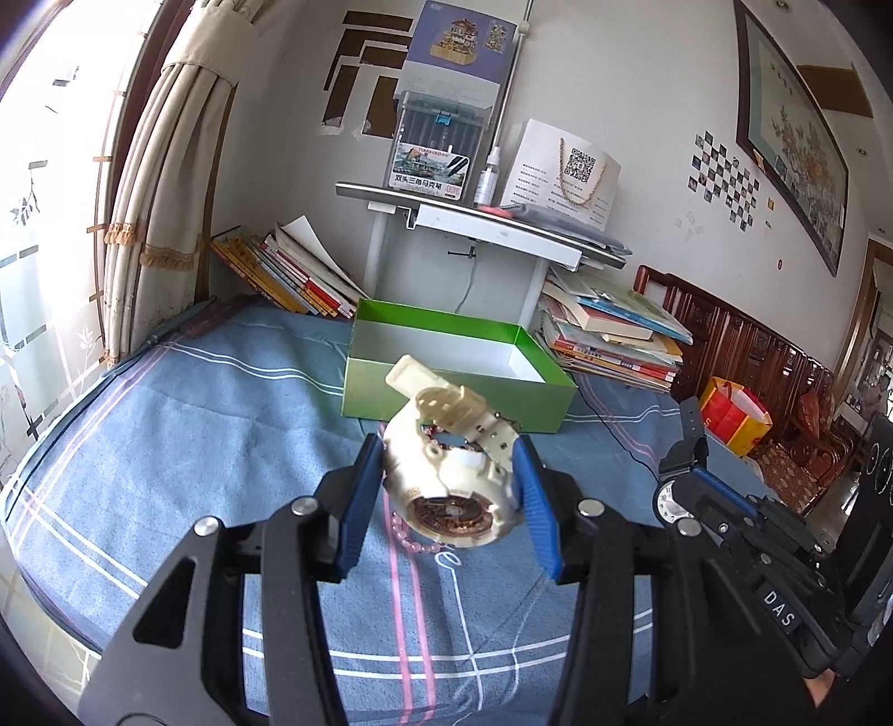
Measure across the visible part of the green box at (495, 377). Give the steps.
Real size ≈ 30.9 cm
Opposite edges: (348, 356), (576, 389)
Size in pixels = √((576 − 348)² + (389 − 356)²) = 230 px
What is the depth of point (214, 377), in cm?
34.7
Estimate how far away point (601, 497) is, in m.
0.328
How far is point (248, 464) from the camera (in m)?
0.257
